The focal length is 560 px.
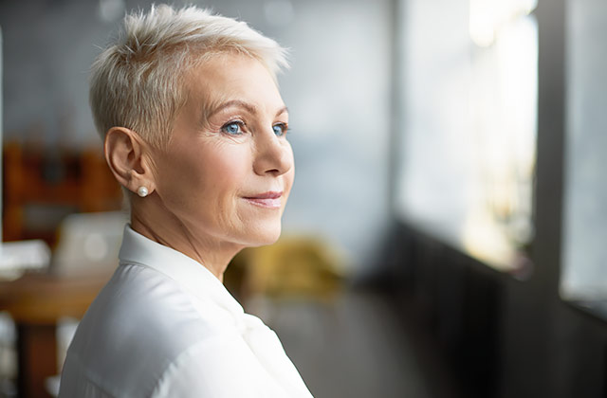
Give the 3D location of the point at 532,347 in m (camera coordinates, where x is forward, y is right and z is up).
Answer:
(2.72, 1.11, -0.72)

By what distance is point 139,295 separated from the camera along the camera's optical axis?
616 millimetres

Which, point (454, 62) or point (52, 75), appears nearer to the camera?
point (454, 62)

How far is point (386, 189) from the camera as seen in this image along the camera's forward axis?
728cm

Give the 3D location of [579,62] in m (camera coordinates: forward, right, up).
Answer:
(2.31, 1.14, 0.57)

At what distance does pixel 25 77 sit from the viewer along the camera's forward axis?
6930mm

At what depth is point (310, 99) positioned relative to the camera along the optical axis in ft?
23.5

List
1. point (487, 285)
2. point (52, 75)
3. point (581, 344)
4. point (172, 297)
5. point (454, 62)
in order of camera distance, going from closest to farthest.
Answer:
point (172, 297), point (581, 344), point (487, 285), point (454, 62), point (52, 75)

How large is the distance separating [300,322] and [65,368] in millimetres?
4857

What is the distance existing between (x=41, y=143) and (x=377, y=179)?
423 centimetres

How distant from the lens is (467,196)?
5.66m

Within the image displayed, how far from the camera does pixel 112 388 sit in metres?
0.58

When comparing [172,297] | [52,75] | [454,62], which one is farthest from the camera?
[52,75]

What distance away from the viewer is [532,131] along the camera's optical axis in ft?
12.0

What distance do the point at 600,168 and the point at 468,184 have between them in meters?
3.39

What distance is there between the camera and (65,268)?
3.07 meters

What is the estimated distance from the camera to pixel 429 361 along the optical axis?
427 cm

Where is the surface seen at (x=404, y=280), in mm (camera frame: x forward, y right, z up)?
(6574, 1186, -963)

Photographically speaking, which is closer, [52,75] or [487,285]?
[487,285]

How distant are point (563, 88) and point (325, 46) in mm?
5079

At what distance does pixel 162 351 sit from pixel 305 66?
22.5 feet

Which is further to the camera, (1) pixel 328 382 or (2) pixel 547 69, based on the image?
(1) pixel 328 382

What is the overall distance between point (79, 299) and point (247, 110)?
7.06ft
